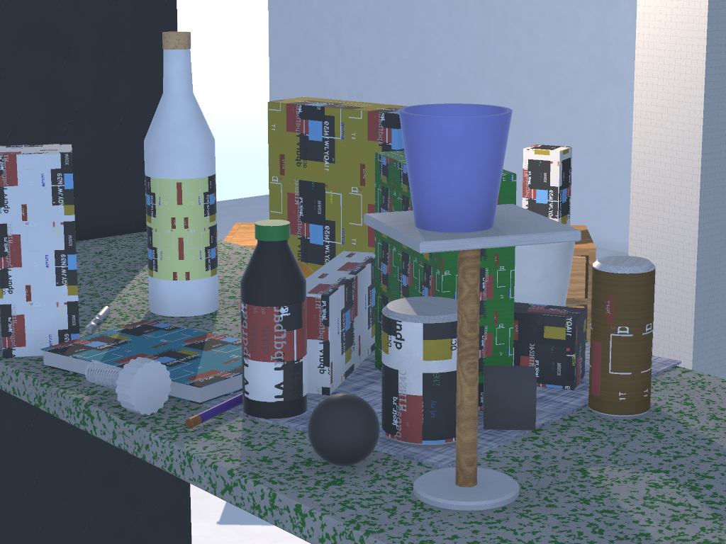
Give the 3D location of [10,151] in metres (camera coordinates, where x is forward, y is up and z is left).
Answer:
(1.547, 0.117, 0.340)

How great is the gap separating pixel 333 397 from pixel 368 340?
0.31 m

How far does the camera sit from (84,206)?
2.12 metres

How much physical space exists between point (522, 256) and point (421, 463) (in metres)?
0.33

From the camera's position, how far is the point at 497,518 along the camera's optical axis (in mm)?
1149

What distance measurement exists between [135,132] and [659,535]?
121.3cm

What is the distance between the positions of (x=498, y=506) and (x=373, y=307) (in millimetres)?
435

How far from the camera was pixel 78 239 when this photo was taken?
2125 mm

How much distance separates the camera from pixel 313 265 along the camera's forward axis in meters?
1.73

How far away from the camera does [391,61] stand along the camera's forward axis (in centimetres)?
657.7

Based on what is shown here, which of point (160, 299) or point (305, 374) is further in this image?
point (160, 299)

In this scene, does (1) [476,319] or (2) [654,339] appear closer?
(1) [476,319]

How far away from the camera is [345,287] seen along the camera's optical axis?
1.47m

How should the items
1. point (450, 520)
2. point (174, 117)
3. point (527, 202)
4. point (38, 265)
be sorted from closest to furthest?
point (450, 520) → point (38, 265) → point (174, 117) → point (527, 202)

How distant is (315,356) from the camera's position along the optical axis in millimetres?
1429

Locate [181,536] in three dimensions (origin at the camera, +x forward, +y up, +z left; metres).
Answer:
(2.314, -0.382, 0.262)

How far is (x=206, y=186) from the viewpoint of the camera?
1.71m
